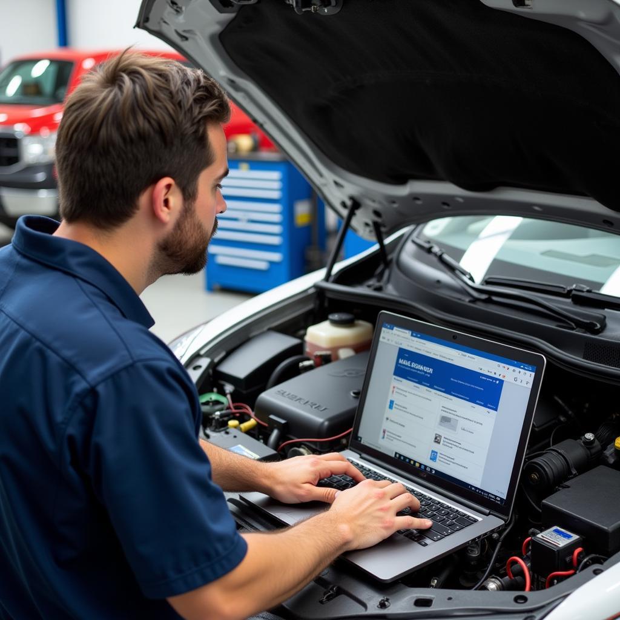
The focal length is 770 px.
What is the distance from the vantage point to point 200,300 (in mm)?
5758

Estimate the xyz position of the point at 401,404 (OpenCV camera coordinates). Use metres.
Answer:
(0.20, 0.21, 1.70)

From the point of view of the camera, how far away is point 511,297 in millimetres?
1898

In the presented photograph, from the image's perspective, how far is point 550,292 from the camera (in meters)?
1.88

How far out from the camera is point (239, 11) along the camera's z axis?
171 centimetres

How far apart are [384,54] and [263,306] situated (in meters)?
0.99

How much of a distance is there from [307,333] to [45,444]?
4.45ft

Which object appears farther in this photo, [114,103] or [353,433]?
[353,433]

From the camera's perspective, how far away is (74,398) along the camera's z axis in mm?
990

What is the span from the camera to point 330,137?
83.2 inches

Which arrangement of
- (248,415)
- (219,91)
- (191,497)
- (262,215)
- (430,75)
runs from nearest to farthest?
(191,497) < (219,91) < (430,75) < (248,415) < (262,215)

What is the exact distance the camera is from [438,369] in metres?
1.64

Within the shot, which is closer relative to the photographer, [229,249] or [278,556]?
[278,556]

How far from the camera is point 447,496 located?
62.3 inches

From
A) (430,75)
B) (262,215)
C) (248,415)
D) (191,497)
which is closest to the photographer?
(191,497)

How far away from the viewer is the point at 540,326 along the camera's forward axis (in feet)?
5.78

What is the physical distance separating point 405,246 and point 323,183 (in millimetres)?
323

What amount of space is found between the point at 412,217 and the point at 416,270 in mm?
215

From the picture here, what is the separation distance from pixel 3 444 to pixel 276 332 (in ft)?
4.53

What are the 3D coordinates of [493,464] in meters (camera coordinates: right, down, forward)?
(0.36, 0.30, 1.51)

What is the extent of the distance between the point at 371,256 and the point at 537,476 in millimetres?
1142

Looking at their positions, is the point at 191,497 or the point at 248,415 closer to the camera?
the point at 191,497

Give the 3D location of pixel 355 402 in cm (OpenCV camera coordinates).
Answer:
(11, 23, 192)
